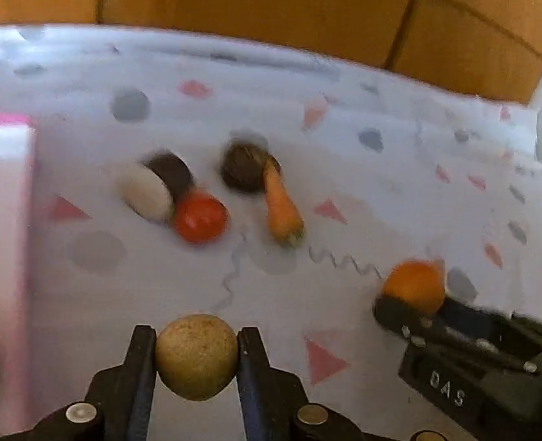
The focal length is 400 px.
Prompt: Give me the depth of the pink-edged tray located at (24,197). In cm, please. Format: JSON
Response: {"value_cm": 16.8}

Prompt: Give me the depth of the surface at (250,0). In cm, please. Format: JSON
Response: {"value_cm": 41.5}

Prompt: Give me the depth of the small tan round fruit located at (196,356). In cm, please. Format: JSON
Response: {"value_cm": 9.7}

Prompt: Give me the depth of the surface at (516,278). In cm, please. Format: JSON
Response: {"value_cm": 31.4}

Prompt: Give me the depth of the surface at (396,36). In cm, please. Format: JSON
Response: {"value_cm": 49.7}

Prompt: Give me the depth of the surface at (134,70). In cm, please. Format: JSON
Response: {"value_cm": 35.1}

